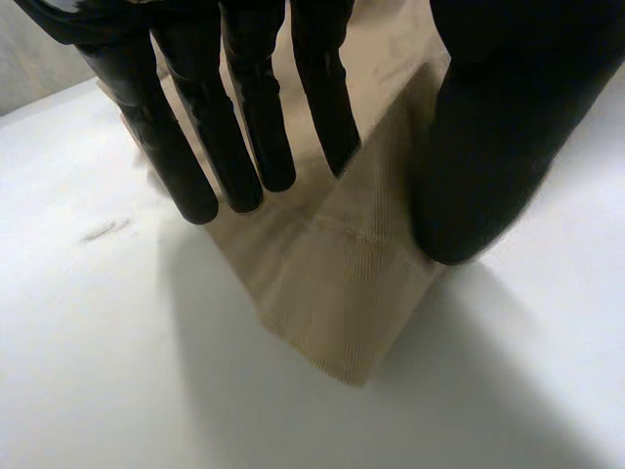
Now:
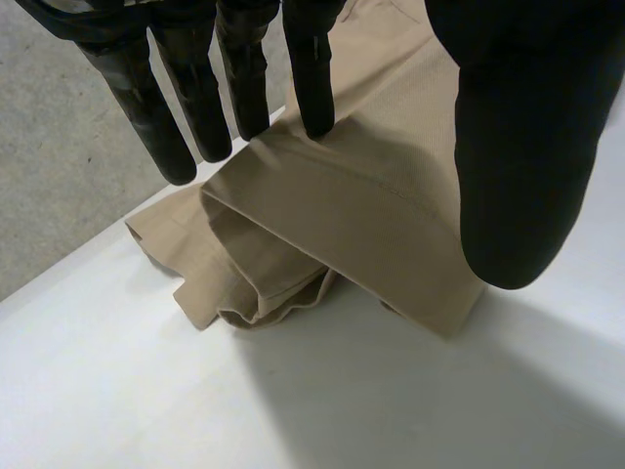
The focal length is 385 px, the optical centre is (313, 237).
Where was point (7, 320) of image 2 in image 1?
[76, 101]
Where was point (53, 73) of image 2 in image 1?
out of view
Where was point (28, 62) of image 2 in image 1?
out of view
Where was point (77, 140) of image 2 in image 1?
out of view
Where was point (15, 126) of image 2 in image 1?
out of view
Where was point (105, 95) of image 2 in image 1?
out of view
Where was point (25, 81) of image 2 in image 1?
out of view
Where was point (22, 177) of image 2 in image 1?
out of view
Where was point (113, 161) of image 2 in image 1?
out of view
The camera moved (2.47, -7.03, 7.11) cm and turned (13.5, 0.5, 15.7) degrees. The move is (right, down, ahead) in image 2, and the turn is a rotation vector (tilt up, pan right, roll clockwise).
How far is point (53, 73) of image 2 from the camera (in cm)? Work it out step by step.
Same point in image 1: out of view, so can't triangulate
Depth ~ 55.1 cm
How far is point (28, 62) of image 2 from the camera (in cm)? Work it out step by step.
Same point in image 1: out of view, so can't triangulate
Depth ~ 53.6 cm
